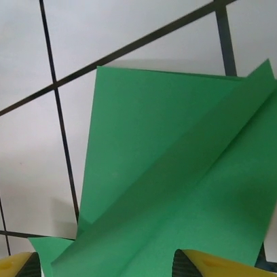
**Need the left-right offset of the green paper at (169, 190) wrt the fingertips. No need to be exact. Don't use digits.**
right by three centimetres

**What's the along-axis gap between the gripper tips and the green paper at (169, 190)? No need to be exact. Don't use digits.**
three centimetres

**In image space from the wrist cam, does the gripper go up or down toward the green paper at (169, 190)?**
up

